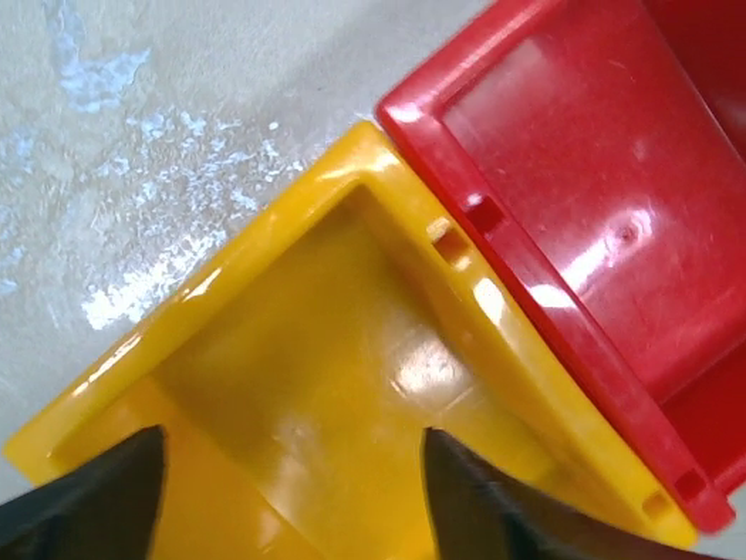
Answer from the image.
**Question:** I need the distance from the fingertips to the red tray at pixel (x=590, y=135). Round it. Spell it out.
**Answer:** six inches

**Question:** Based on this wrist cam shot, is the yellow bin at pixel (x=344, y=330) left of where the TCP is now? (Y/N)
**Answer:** N

